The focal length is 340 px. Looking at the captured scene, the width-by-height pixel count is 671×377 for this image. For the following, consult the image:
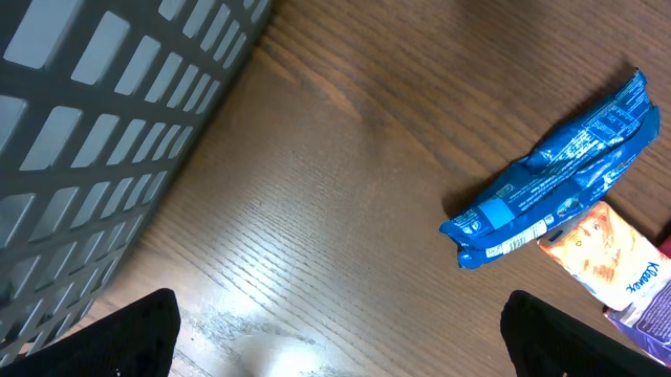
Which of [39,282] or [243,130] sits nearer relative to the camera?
[39,282]

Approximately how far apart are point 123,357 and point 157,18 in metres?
0.126

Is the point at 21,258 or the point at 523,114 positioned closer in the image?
the point at 21,258

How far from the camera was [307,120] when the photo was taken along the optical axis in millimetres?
282

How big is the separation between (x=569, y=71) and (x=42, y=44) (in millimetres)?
327

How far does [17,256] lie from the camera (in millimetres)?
139

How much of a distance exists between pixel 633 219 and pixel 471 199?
13.4cm

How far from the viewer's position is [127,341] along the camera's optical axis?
0.255 ft

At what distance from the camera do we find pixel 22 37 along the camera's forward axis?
91 mm

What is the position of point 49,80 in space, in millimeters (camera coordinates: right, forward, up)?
(-91, 106, 34)

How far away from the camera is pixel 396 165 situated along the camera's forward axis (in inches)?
11.10

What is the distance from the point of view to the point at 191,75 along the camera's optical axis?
0.194 meters

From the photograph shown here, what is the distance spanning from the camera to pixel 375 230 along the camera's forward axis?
0.940ft

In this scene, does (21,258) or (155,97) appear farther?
(155,97)

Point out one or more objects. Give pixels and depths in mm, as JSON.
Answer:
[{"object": "grey basket", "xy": [94, 136], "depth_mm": 143}, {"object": "blue packet", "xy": [555, 179], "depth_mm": 255}, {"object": "small orange packet", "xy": [602, 251], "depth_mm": 251}]

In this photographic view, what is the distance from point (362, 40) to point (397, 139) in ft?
0.282

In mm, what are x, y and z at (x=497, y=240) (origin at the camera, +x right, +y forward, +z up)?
(119, 253, -38)

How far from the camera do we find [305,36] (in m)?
0.277
